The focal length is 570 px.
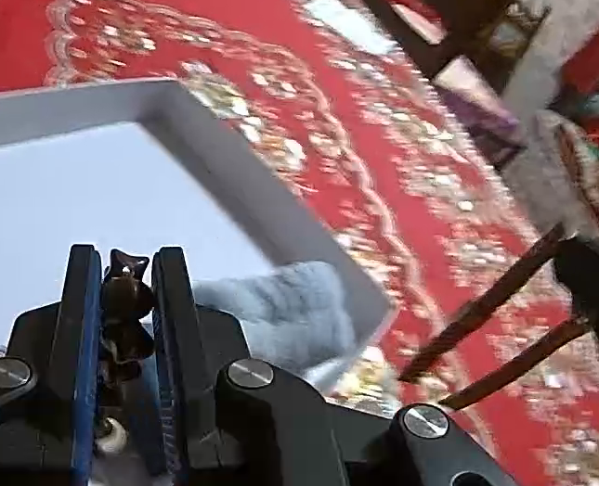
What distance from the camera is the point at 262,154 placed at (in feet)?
1.408

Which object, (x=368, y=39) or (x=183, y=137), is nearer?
(x=183, y=137)

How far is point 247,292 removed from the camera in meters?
0.270

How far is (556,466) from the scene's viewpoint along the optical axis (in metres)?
0.390

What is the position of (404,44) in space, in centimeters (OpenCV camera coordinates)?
(20.1, -33.9, 97.5)

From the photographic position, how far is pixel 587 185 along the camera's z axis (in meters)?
2.646

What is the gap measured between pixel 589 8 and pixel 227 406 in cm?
398.3

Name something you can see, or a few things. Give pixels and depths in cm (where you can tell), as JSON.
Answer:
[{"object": "dark bead bracelet", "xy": [125, 312]}, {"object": "grey cloth", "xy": [277, 303], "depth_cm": 27.2}]

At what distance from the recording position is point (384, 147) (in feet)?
1.864

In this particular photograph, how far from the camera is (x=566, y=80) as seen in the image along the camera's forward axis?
11.027 ft

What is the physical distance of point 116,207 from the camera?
303mm

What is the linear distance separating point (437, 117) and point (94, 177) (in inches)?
21.48

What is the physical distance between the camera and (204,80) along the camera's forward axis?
17.87 inches

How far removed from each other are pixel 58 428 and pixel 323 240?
278 mm

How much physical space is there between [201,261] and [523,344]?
1.016 feet

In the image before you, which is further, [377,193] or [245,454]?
[377,193]

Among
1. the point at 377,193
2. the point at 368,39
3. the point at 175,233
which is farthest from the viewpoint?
the point at 368,39

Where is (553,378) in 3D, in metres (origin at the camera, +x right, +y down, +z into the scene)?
(0.231, 0.126, 0.466)
